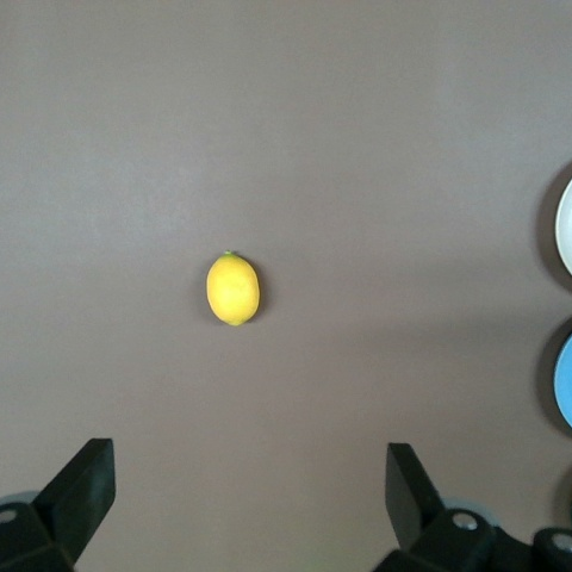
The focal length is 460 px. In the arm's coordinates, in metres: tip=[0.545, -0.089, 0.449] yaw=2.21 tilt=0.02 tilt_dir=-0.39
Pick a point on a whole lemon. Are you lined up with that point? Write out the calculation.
Whole lemon: pixel (232, 280)
Where the gripper would land: (279, 307)
Offset right in the image ~ -0.051 m
Offset up in the image ~ 0.038 m
Image right, in the arm's axes = (cos(yaw), sin(yaw)) = (cos(2.21), sin(2.21)) = (-0.597, 0.803)
Image up, in the arm's axes = (-sin(yaw), cos(yaw)) = (-0.803, -0.597)
Move = offset right * image right + offset up * image up = -0.051 * (-0.597, 0.803) + 0.038 * (-0.803, -0.597) = (0.000, -0.064) m
Goal = tip + move = (0.545, -0.089) + (0.000, -0.064) = (0.545, -0.153) m
Distance to move = sqrt(0.000**2 + (-0.064)**2) = 0.064 m
Lined up (within 0.02 m)? 0.064 >= 0.02, so no
